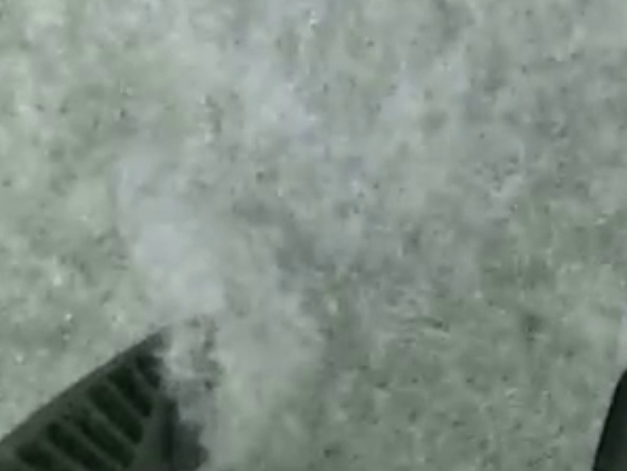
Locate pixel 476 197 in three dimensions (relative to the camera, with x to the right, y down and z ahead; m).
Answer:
(0.024, -0.006, 0.139)

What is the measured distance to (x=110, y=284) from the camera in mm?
127

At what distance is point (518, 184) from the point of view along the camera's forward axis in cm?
14.0

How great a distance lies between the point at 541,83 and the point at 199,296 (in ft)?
0.193

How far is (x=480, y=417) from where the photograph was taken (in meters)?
0.140

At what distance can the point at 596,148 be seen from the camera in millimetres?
143

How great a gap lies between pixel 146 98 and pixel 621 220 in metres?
0.073

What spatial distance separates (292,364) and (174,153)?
34 millimetres

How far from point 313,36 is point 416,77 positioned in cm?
1.6

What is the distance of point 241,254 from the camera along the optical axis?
0.131 metres

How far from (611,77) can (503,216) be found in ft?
0.089

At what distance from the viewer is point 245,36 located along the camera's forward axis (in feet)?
0.424

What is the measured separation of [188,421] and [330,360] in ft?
0.070

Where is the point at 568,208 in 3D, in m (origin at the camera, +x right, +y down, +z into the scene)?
(0.038, -0.004, 0.142)

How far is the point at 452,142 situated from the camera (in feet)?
0.450

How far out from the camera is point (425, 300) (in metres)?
0.137

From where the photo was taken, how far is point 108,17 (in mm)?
125

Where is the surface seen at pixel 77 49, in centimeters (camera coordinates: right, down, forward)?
(-3.1, -2.4, 12.4)
